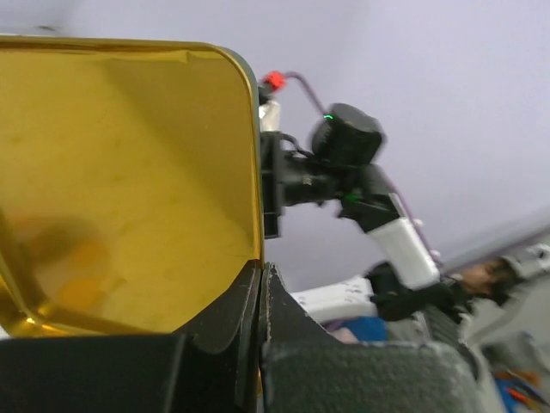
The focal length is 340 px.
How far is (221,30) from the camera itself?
0.727 m

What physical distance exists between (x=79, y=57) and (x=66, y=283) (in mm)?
130

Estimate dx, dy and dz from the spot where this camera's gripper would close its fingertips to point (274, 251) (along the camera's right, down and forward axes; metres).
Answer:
(-0.009, 0.097, 0.810)

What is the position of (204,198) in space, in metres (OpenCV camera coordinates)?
(-0.036, -0.005, 0.160)

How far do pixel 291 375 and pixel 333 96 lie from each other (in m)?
0.751

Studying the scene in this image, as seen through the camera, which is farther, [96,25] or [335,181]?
[96,25]

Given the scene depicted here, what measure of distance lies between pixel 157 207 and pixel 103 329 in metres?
0.094

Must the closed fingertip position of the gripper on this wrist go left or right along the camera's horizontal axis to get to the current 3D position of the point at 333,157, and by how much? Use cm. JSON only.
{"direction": "right", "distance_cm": 6.7}

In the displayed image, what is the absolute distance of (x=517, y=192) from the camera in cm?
72.3

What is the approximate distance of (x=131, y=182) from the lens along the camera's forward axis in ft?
0.546

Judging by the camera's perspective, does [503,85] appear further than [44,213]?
Yes

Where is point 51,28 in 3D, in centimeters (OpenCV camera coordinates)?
(-54.6, -43.0, 79.1)

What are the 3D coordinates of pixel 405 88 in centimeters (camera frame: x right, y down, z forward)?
(25.7, -24.9, 68.6)

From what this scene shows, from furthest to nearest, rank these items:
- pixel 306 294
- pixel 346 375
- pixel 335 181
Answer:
pixel 306 294 → pixel 335 181 → pixel 346 375

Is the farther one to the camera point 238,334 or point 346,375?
point 238,334

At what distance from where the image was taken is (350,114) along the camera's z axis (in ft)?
1.229

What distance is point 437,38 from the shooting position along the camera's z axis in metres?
0.634

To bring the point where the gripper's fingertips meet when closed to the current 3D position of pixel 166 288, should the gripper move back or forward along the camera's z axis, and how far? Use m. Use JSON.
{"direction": "forward", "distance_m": 0.034}

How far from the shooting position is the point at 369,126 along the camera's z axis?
375 mm

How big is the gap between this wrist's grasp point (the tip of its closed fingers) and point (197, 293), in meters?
0.050

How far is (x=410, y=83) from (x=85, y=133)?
26.30 inches

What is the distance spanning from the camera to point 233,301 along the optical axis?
93mm

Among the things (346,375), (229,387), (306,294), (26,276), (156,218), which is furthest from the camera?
(306,294)

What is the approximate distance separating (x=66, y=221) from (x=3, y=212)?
0.037 metres

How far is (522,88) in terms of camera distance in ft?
2.092

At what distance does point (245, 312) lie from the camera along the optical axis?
85 millimetres

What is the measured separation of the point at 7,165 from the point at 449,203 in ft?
2.608
